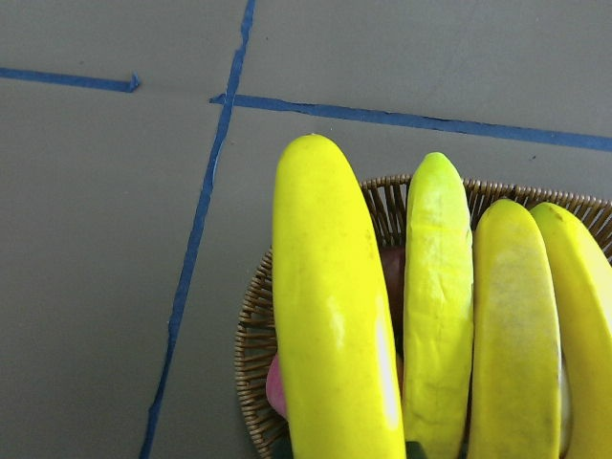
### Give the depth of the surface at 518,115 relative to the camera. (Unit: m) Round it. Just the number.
0.33

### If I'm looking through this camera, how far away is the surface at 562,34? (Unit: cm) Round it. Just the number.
33

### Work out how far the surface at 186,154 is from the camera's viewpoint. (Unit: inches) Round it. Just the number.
15

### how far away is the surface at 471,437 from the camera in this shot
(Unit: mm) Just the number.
211

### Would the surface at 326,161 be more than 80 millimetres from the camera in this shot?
yep

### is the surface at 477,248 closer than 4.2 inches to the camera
nope

